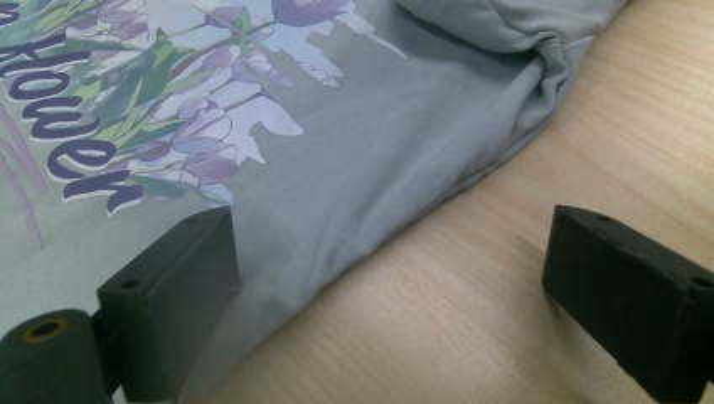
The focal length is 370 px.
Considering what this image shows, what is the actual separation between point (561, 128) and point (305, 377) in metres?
0.11

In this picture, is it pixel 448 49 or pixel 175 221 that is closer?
pixel 175 221

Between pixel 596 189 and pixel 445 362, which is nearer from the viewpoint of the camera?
pixel 445 362

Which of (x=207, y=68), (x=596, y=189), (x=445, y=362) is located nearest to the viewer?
(x=445, y=362)

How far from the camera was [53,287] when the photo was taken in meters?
0.10

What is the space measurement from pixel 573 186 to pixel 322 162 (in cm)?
7.9

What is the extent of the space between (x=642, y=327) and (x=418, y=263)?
0.05 meters

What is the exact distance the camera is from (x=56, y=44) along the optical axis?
148 mm

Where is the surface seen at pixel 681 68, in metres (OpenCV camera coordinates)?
(0.122, -0.051, 0.136)

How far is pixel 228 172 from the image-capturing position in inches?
4.57

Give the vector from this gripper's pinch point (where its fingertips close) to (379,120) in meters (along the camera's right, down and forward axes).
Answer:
(-0.001, -0.036, 0.011)

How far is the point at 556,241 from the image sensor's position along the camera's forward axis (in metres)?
0.08

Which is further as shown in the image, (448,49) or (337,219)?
(448,49)

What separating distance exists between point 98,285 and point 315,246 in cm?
6.1

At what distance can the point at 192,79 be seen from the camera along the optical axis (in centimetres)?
13.5

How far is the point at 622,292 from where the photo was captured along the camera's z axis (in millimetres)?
67

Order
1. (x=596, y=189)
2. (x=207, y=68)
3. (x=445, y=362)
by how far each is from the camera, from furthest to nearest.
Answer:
(x=207, y=68)
(x=596, y=189)
(x=445, y=362)

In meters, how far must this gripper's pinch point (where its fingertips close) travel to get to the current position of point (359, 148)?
0.03

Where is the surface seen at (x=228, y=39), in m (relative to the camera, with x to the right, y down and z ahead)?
(-0.050, -0.065, 0.144)

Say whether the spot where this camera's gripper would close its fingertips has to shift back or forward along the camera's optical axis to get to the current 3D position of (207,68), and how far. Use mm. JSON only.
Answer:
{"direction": "forward", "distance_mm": 25}

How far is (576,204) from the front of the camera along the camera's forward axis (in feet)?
0.36

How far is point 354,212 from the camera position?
0.11 meters

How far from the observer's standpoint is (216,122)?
4.92 inches

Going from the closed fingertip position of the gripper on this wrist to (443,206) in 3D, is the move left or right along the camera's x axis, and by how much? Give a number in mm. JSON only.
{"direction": "right", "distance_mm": 18}

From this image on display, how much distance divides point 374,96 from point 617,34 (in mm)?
105

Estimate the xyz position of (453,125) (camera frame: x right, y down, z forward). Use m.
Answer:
(0.033, -0.026, 0.123)

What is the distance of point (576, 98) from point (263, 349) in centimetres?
13.3
